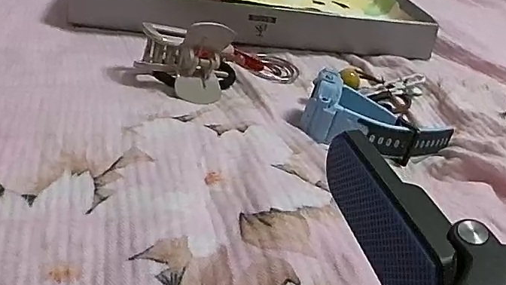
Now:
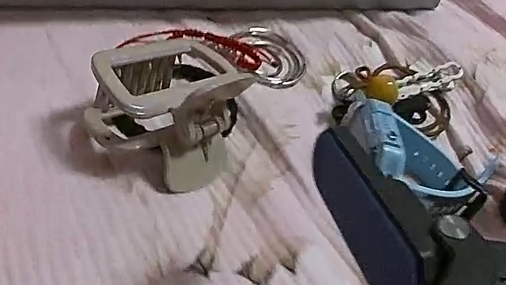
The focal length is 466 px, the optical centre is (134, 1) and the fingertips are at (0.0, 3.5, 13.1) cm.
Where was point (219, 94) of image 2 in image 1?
[208, 37]
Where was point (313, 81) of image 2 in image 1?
[302, 83]
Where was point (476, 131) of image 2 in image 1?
[435, 118]
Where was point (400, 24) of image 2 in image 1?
[388, 62]
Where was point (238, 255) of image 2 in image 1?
[209, 121]
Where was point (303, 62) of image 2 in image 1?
[297, 73]
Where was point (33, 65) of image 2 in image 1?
[110, 50]
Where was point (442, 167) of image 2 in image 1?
[382, 115]
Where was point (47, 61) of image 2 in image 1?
[120, 50]
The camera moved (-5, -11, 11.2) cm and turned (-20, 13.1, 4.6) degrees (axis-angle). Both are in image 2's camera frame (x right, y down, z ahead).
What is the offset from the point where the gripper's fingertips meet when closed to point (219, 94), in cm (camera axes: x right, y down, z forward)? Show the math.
Match in image 1: (208, 37)
Lens distortion: small
With the camera's turn undone = (208, 37) rotated by (20, -13.1, -4.6) degrees = (96, -131)
Disparity in y = -131 - 94 = -225 px
Pixels from centre = -131 - 1 = -132 px
Depth = (focal length × move down - pixels from centre × move ahead) / disparity = (466 × (-11) - (-132) × 11.2) / (-225) = (-5126 - (-1478.4)) / (-225) = -3647.6 / (-225) = 16.2 cm
Right of the camera = (x - centre x) × depth / focal length = (219 - 134) × 16.2 / 466 = 3.0 cm
Down from the camera = (y - centre y) × depth / focal length = (94 - 1) × 16.2 / 466 = 3.2 cm
Offset = (right, down, depth) - fingertips = (3.0, 3.2, 16.2) - (0.0, 3.5, 13.1) = (3.0, -0.3, 3.1) cm
Would closing now pinch that exact spot? no
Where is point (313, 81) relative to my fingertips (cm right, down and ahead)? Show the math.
Match in image 1: (302, 83)
Lens distortion: significant, but it mostly cancels in the depth
With the camera's turn undone = (302, 83) rotated by (20, -13.1, -4.6) degrees = (188, -91)
Disparity in y = -91 - 81 = -172 px
Pixels from centre = -91 - 1 = -92 px
Depth = (focal length × move down - pixels from centre × move ahead) / disparity = (466 × (-11) - (-92) × 11.2) / (-172) = (-5126 - (-1030.4)) / (-172) = -4095.6 / (-172) = 23.8 cm
Right of the camera ≈ 9.8 cm
Down from the camera ≈ 4.4 cm
Offset = (right, down, depth) - fingertips = (9.8, 4.4, 23.8) - (0.0, 3.5, 13.1) = (9.8, 0.9, 10.7) cm
Would closing now pinch that exact spot? no
